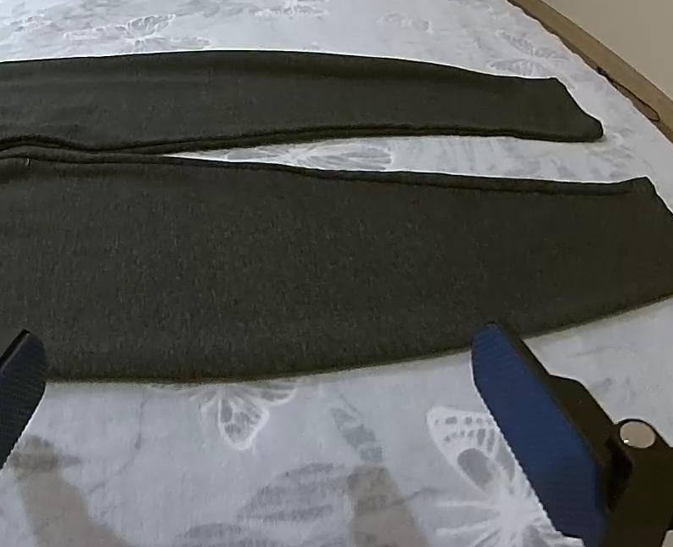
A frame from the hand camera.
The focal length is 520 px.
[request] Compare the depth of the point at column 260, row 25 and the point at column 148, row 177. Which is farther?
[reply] The point at column 260, row 25
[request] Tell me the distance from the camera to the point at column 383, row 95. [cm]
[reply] 42.6 cm
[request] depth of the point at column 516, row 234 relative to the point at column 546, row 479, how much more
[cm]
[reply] 23.2 cm
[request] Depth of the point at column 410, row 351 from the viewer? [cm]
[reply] 25.0 cm
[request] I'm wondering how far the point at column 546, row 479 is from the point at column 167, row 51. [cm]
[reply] 48.4 cm
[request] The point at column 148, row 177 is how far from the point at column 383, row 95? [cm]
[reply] 21.8 cm
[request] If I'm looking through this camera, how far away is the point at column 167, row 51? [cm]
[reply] 44.9 cm
